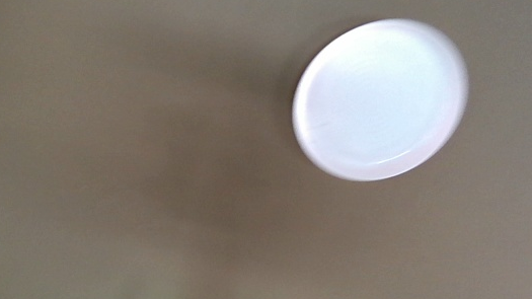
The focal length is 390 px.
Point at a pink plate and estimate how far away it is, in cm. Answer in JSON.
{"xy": [380, 98], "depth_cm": 45.5}
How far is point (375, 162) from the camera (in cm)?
49.1
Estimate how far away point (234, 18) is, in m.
0.43
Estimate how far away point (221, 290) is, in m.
0.60
